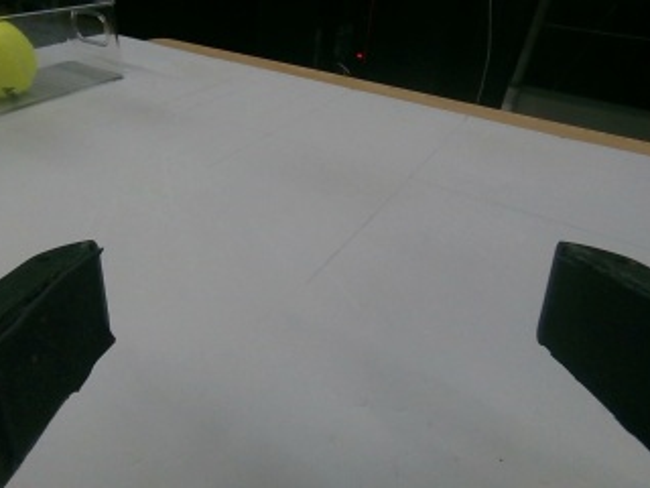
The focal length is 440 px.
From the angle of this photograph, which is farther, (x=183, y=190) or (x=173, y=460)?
(x=183, y=190)

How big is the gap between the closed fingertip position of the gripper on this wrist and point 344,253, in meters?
0.127

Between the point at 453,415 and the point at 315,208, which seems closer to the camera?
the point at 453,415

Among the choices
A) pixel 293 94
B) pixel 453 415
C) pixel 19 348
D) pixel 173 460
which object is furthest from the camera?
pixel 293 94

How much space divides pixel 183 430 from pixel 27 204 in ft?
0.602

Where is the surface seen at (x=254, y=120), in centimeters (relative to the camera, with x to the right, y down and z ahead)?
(-6.1, -10.6, 37.7)

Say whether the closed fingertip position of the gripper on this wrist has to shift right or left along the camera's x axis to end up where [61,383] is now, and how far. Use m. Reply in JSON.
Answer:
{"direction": "left", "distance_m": 0.042}

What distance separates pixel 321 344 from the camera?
0.187 metres

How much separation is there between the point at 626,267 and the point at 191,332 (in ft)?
0.504

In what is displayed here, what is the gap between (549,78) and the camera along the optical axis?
1.475 metres

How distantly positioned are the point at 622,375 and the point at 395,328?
0.124m

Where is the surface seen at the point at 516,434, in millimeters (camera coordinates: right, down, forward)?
(68, 68, 165)

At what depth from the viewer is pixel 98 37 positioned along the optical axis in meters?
0.398

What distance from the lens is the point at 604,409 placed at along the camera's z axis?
0.585 feet

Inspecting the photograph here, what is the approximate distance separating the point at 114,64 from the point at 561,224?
419 millimetres

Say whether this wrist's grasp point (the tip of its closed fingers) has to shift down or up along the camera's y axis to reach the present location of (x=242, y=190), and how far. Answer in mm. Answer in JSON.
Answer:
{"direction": "up", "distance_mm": 41}

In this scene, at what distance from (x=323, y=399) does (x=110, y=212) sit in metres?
0.168

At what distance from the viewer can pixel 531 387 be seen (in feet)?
0.599

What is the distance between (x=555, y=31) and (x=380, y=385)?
156.8 cm

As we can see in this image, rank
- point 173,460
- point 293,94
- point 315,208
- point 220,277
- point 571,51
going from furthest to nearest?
1. point 571,51
2. point 293,94
3. point 315,208
4. point 220,277
5. point 173,460

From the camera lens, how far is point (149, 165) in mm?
297

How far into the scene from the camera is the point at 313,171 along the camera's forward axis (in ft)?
1.021

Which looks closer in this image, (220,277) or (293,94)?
(220,277)

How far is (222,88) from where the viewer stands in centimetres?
43.8

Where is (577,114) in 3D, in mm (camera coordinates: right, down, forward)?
(807, -415, 1488)

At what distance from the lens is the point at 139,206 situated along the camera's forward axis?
0.842ft

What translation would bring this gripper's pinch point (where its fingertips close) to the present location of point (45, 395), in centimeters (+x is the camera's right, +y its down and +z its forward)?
(-4.2, 1.7, -4.8)
